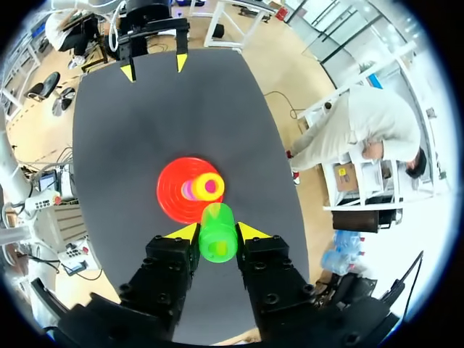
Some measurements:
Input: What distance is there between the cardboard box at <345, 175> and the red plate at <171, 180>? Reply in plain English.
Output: It comes to 64.7 inches.
